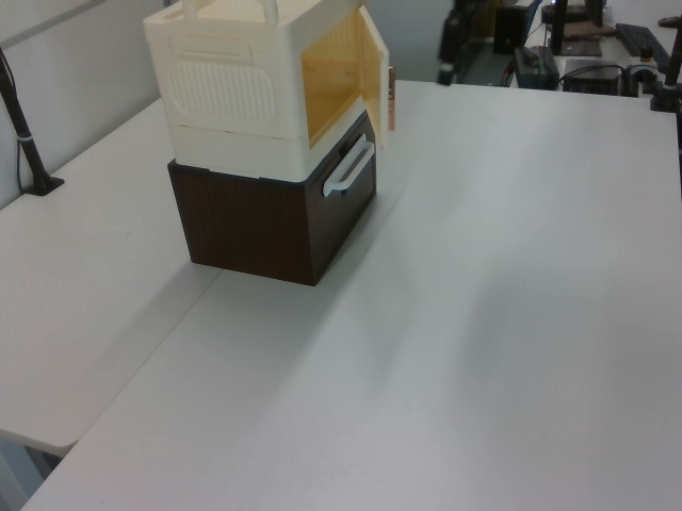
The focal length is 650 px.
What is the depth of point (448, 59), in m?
0.940
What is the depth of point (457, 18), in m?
0.914
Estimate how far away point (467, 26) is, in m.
0.939
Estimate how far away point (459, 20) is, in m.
0.916
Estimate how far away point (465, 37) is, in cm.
94.3
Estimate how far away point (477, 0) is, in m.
0.907
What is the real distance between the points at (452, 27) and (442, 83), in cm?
10.1
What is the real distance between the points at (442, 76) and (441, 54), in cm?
4.3
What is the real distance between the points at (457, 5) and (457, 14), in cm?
1.2
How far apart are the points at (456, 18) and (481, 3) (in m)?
0.040
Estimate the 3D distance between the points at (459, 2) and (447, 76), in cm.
10.6
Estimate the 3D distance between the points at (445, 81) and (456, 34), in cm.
8.4
